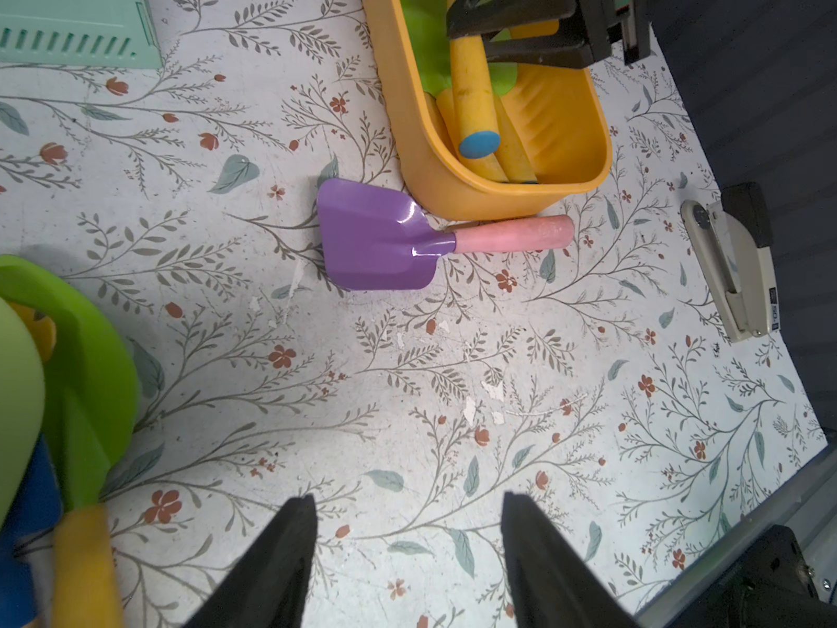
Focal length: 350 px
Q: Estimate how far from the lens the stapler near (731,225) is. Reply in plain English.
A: It's roughly 0.359 m from the lens.
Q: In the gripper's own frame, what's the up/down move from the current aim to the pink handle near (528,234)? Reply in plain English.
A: 0.018 m up in the wrist view.
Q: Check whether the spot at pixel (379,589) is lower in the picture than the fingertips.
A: Yes.
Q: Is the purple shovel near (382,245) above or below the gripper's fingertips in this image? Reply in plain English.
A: The purple shovel near (382,245) appears above the gripper's fingertips in the image.
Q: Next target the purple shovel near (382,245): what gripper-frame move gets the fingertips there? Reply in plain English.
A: Shift 0.015 m to the left, 0.018 m up and 0.176 m forward.
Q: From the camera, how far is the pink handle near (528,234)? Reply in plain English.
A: Maybe 0.267 m.
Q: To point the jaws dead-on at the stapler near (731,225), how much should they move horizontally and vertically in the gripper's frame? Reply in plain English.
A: Jog 0.335 m to the right and 0.001 m up.
